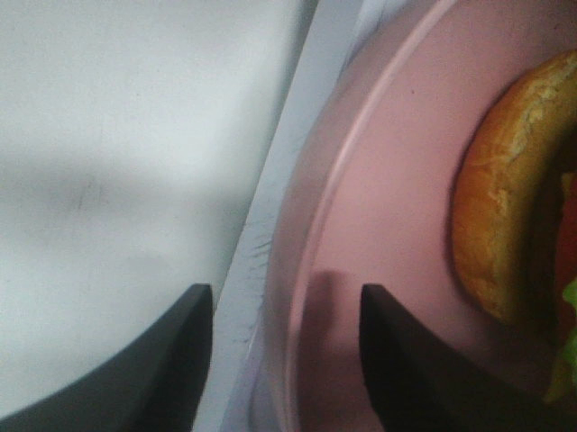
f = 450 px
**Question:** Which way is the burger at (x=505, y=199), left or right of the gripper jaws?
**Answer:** Right.

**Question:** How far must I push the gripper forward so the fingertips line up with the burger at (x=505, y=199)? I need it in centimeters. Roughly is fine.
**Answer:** Roughly 5 centimeters.

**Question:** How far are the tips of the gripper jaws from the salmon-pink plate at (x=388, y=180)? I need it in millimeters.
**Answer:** Roughly 66 millimeters.

